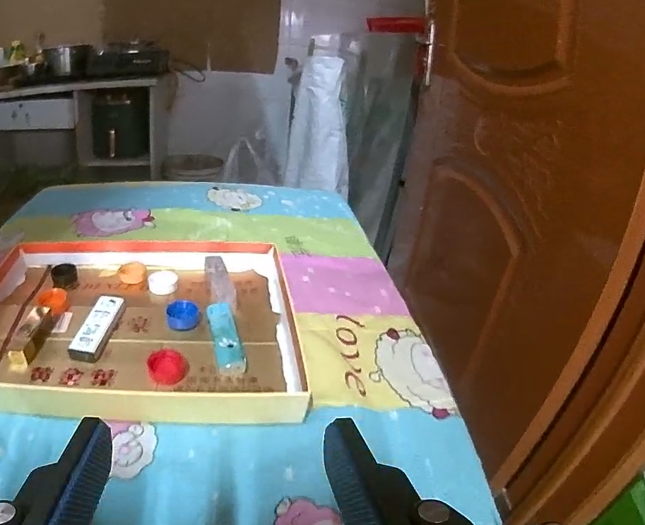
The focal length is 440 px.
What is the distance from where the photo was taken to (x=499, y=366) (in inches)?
27.48

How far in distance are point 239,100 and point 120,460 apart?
81.65 inches

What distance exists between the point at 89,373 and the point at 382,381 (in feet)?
0.809

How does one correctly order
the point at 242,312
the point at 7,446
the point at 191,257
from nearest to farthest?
1. the point at 7,446
2. the point at 242,312
3. the point at 191,257

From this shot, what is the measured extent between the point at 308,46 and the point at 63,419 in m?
2.164

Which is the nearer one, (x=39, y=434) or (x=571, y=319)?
(x=39, y=434)

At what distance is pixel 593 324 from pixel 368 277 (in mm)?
315

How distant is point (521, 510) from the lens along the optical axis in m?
0.589

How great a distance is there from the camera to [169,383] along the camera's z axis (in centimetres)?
31.3

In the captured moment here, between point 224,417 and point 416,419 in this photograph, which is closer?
point 224,417

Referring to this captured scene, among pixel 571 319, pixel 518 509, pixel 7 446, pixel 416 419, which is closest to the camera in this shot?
pixel 7 446

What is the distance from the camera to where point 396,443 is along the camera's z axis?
30.7 cm

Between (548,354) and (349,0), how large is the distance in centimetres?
202.2

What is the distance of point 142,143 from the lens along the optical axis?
170.9 centimetres

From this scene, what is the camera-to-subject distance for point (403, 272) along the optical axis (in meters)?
1.244

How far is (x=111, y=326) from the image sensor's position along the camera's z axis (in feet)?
1.147

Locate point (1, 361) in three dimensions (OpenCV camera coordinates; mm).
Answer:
(-270, 80, 291)

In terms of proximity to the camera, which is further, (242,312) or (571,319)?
(571,319)

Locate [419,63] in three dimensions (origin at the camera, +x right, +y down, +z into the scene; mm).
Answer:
(296, -553, 1119)

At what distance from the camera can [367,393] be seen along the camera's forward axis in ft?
1.144

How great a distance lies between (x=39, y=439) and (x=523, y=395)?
25.40 inches

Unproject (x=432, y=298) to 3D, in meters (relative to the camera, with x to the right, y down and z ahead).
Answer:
(0.265, 0.080, 1.026)

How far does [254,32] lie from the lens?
1955 mm
